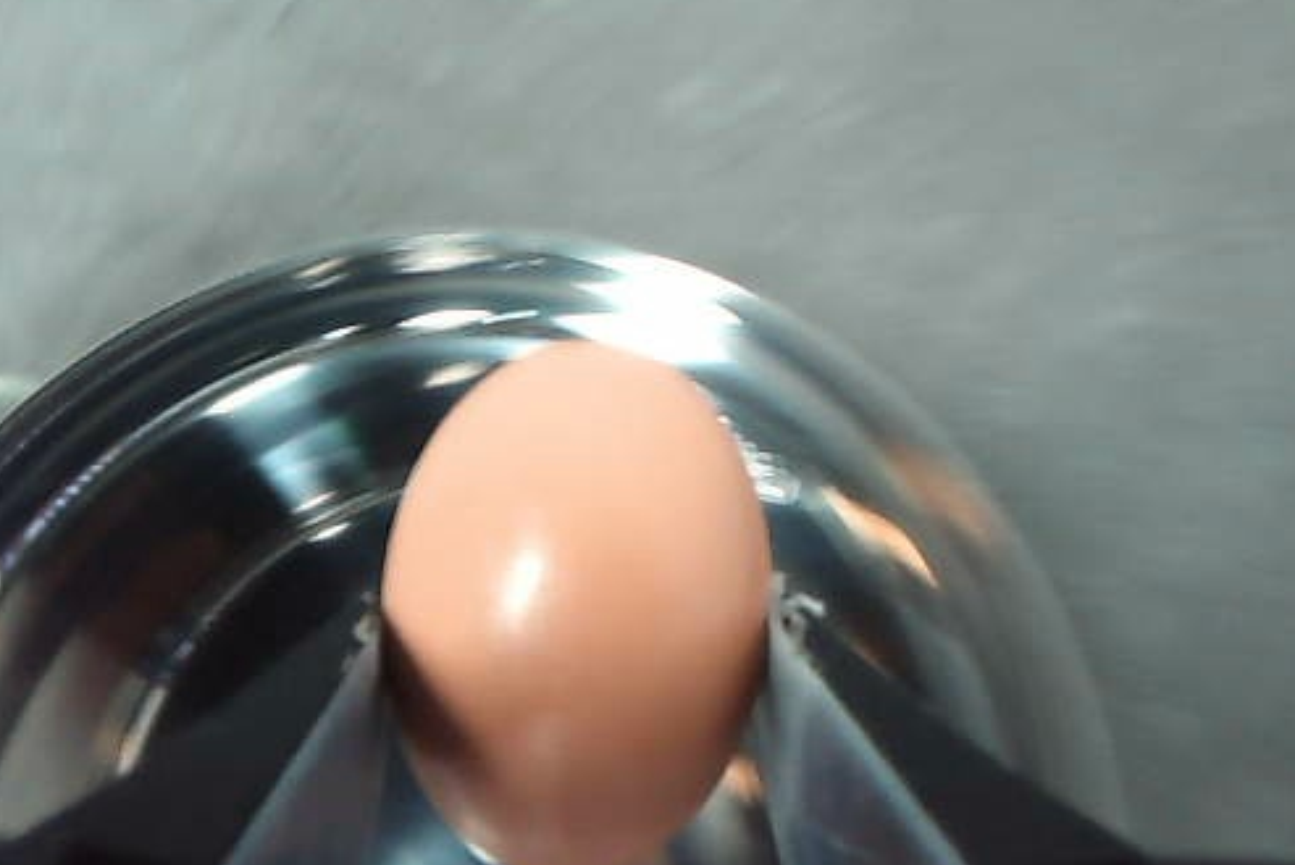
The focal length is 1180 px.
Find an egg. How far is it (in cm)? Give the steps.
Position in the image: (579, 540)
Edge pixels: (381, 599), (761, 625)
Size in pixels = √((761 - 381)² + (625 - 599)²) = 381 px
True size ≈ 3.9 cm
Distance = focal length · true size / size in pixels = 1180 · 3.9 / 381 = 12.1 cm
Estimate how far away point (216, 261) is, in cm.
44.2
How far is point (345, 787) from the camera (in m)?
0.11
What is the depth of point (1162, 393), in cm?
38.5
